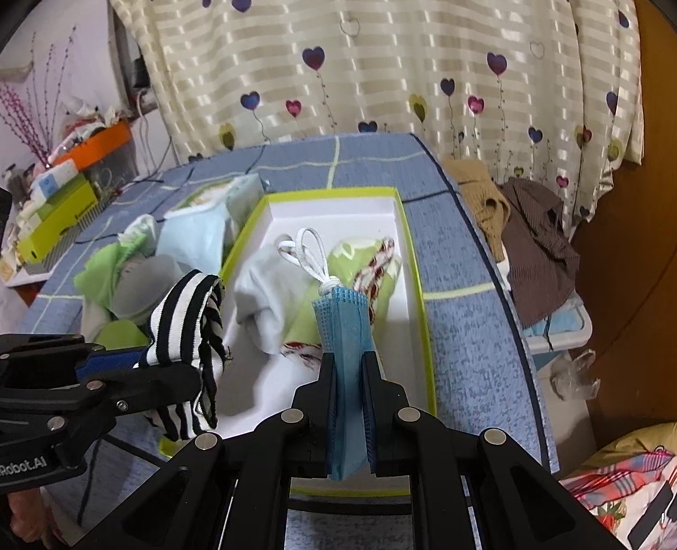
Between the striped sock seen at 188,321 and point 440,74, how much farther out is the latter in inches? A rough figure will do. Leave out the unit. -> 15
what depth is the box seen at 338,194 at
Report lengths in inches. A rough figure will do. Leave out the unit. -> 12
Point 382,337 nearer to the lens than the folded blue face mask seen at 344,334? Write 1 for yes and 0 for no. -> 0
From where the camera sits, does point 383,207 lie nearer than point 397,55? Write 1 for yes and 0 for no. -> 1
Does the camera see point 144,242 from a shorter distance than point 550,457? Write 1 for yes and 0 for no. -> 0
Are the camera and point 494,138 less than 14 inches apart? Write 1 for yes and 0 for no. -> 0
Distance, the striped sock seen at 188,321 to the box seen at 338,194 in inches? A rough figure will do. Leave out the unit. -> 9
